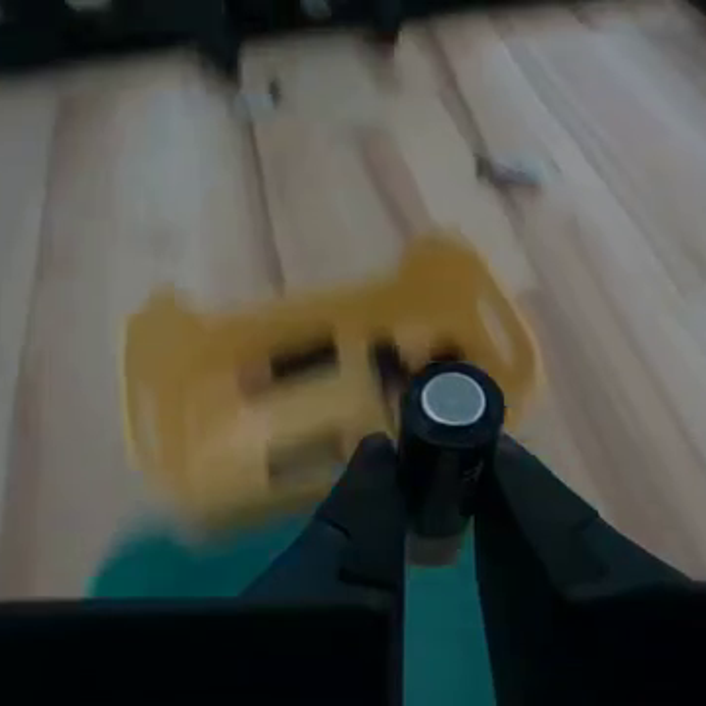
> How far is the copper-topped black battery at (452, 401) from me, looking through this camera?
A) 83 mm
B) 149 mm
A
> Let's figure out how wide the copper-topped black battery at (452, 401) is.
13 mm.
